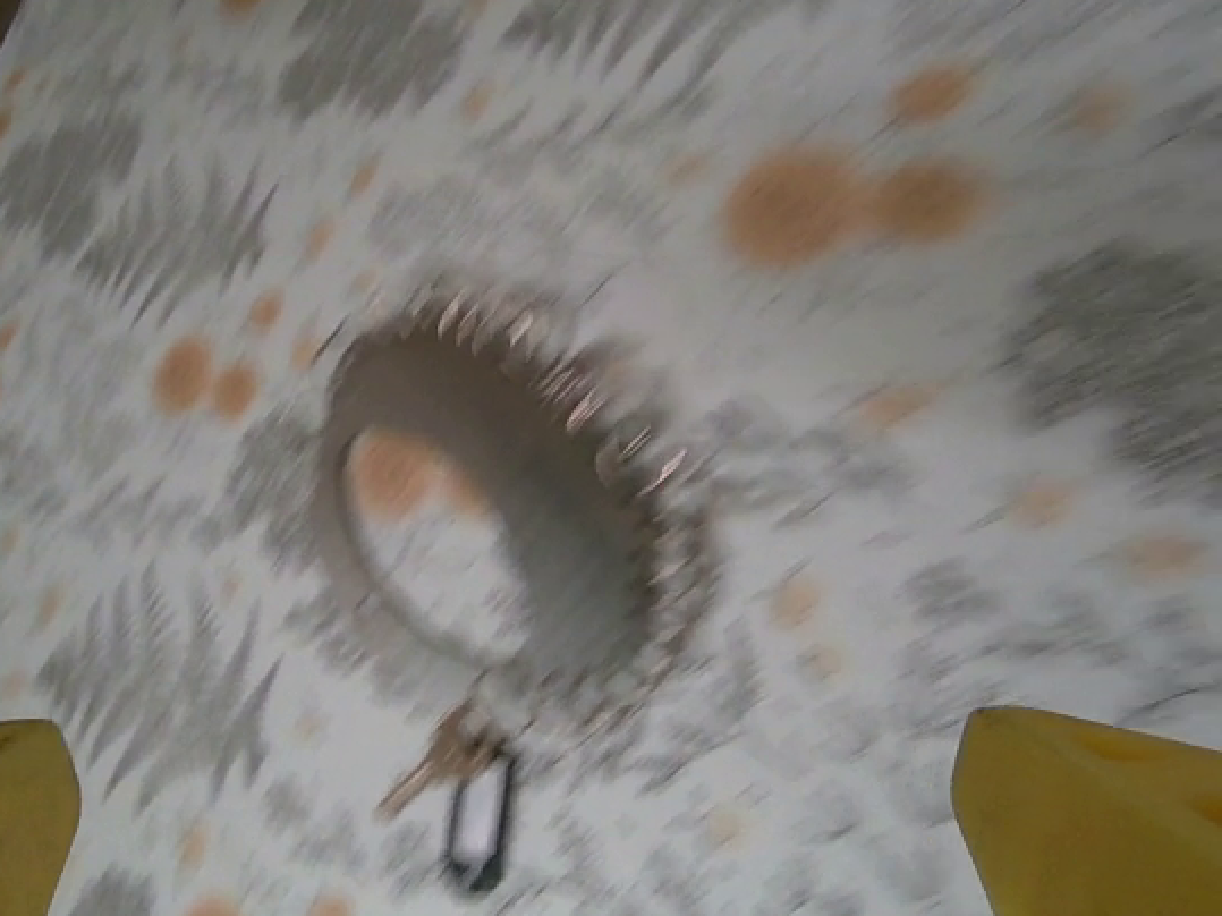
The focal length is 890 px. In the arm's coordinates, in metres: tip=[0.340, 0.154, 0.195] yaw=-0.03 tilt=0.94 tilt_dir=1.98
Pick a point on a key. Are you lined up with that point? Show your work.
Key: pixel (459, 753)
Going straight down, the gripper lands at: (843, 758)
Offset right in the image ~ -0.123 m
Offset up in the image ~ 0.004 m
Image right, in the arm's axes = (cos(yaw), sin(yaw)) = (cos(-0.03), sin(-0.03)) = (1.000, -0.030)
Image up, in the arm's axes = (-sin(yaw), cos(yaw)) = (0.030, 1.000)
Move = offset right * image right + offset up * image up = -0.123 * (1.000, -0.030) + 0.004 * (0.030, 1.000) = (-0.123, 0.008) m
New position = tip + move = (0.340, 0.154) + (-0.123, 0.008) = (0.217, 0.162) m
Length of the move = sqrt((-0.123)**2 + 0.008**2) = 0.123 m
Lined up (within 0.02 m)? 0.123 >= 0.02, so no
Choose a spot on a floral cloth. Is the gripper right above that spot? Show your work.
Floral cloth: pixel (862, 146)
Going straight down, the gripper lands at: (843, 758)
Offset right in the image ~ 0.034 m
Offset up in the image ~ 0.186 m
Image right, in the arm's axes = (cos(yaw), sin(yaw)) = (cos(-0.03), sin(-0.03)) = (1.000, -0.030)
Image up, in the arm's axes = (-sin(yaw), cos(yaw)) = (0.030, 1.000)
Move = offset right * image right + offset up * image up = 0.034 * (1.000, -0.030) + 0.186 * (0.030, 1.000) = (0.040, 0.185) m
New position = tip + move = (0.340, 0.154) + (0.040, 0.185) = (0.380, 0.339) m
Length of the move = sqrt(0.040**2 + 0.185**2) = 0.189 m
Lined up (within 0.02 m)? 0.189 >= 0.02, so no
